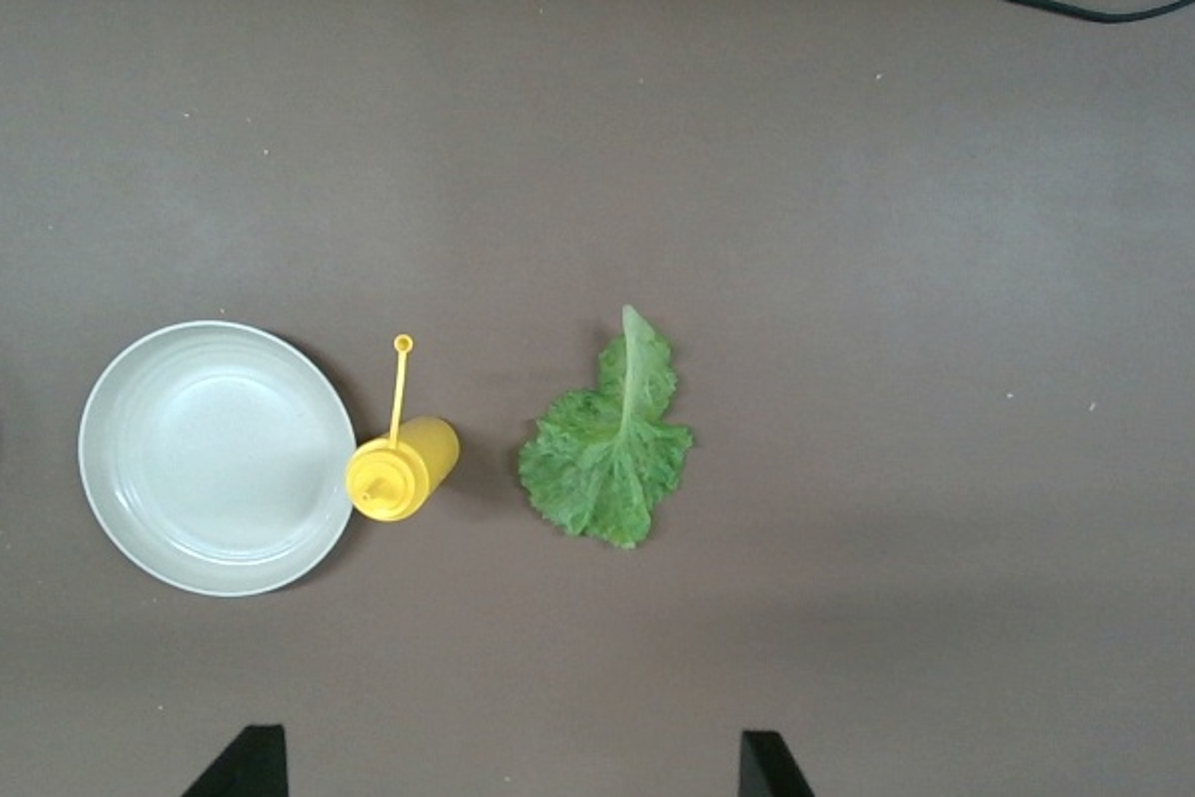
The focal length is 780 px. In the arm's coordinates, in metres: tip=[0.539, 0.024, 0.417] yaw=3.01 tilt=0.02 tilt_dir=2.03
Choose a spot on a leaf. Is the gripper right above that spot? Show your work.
Leaf: at (603, 457)
Spot straight below the gripper: (545, 475)
Gap right in the picture ≈ 0.042 m
Gap up in the picture ≈ 0.014 m
Picture right, in the arm's axes = (cos(yaw), sin(yaw)) = (cos(3.01), sin(3.01)) = (-0.991, 0.131)
Picture up, in the arm's axes = (-sin(yaw), cos(yaw)) = (-0.131, -0.991)
Move = gap right × picture right + gap up × picture up = 0.042 × (-0.991, 0.131) + 0.014 × (-0.131, -0.991) = (-0.043, -0.008) m
Goal = tip + move = (0.539, 0.024) + (-0.043, -0.008) = (0.496, 0.016) m
Length of the move = √((-0.043)² + (-0.008)²) = 0.044 m
Lined up (within 0.02 m)? 0.044 ≥ 0.02, so no
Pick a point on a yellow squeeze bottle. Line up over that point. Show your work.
Yellow squeeze bottle: at (395, 471)
Spot straight below the gripper: (545, 475)
Gap right in the picture ≈ -0.080 m
Gap up in the picture ≈ 0.024 m
Picture right, in the arm's axes = (cos(yaw), sin(yaw)) = (cos(3.01), sin(3.01)) = (-0.991, 0.131)
Picture up, in the arm's axes = (-sin(yaw), cos(yaw)) = (-0.131, -0.991)
Move = gap right × picture right + gap up × picture up = -0.080 × (-0.991, 0.131) + 0.024 × (-0.131, -0.991) = (0.076, -0.034) m
Goal = tip + move = (0.539, 0.024) + (0.076, -0.034) = (0.615, -0.010) m
Length of the move = √(0.076² + (-0.034)²) = 0.083 m
Lined up to begin with (within 0.02 m)? 0.083 ≥ 0.02, so no
